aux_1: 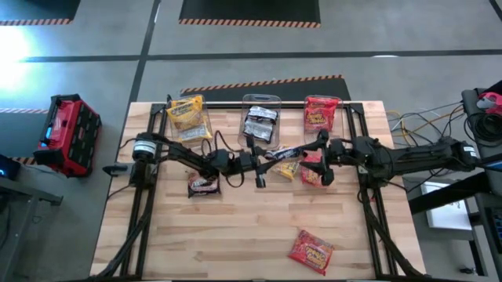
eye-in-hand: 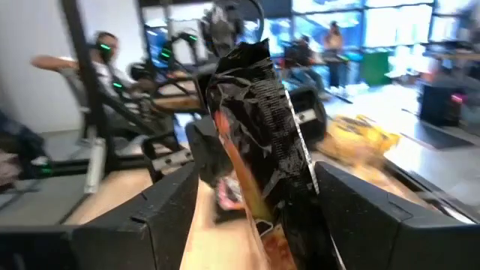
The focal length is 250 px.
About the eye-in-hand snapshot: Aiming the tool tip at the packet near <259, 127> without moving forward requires 0.1 cm to the left and 1.9 cm up.
